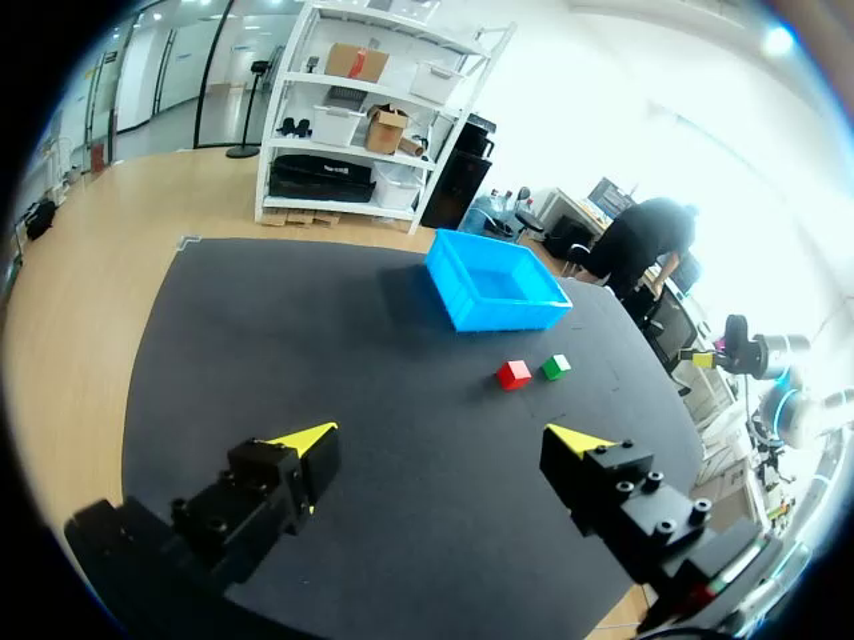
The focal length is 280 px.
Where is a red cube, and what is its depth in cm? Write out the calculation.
Pixel: (514, 375)
Endpoints: (497, 380), (529, 369)
Apparent span = sqrt((529 - 497)^2 + (380 - 369)^2) = 34 px
True span: about 4.6 cm
Depth = focal length * true span / apparent span = 280 * 4.6 / 34 = 37.9 cm
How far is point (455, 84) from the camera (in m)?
1.158
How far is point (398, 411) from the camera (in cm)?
29.1
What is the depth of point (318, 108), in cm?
103.6
